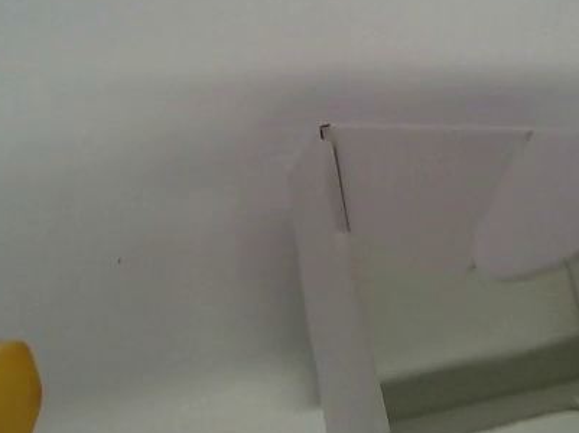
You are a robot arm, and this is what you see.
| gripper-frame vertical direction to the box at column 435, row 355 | Down |
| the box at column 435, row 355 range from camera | 23.8 centimetres |
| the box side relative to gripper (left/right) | Right |
